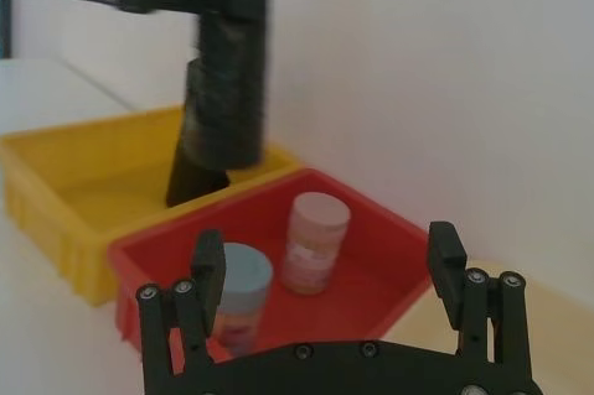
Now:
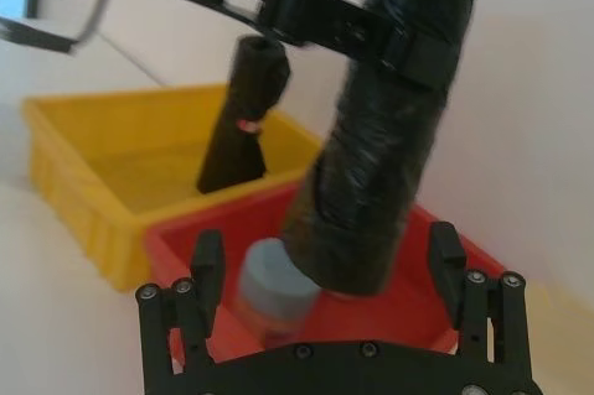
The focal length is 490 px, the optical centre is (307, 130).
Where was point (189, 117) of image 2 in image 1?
[154, 139]
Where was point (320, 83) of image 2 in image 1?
[273, 96]
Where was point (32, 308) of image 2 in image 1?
[13, 328]
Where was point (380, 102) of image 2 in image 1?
moved
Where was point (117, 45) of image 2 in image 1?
[85, 76]
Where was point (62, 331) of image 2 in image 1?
[41, 345]
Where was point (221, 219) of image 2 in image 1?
[181, 231]
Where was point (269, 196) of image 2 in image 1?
[226, 205]
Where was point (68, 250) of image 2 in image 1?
[44, 273]
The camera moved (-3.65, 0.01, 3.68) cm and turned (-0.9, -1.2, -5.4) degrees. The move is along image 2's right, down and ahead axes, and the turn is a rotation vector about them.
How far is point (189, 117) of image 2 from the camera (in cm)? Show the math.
In image 1: (154, 139)
Lens distortion: small
With the camera's turn undone = (154, 139) rotated by (0.9, 1.2, 5.4) degrees = (165, 117)
Disparity in x = 165 - 189 = -24 px
Pixels from centre = 165 - 307 = -142 px
Depth = (focal length · move right - pixels from centre · move ahead) / disparity = (490 · (-3.65) - (-142) · 3.68) / (-24) = (-1788.5 - (-522.56)) / (-24) = -1265.94 / (-24) = 52.7 cm
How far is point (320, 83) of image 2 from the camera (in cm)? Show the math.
In image 1: (273, 96)
Lens distortion: small
With the camera's turn undone = (273, 96) rotated by (0.9, 1.2, 5.4) degrees = (287, 86)
Disparity in x = 287 - 320 = -33 px
Pixels from centre = 287 - 307 = -20 px
Depth = (focal length · move right - pixels from centre · move ahead) / disparity = (490 · (-3.65) - (-20) · 3.68) / (-33) = (-1788.5 - (-73.6)) / (-33) = -1714.9 / (-33) = 52.0 cm
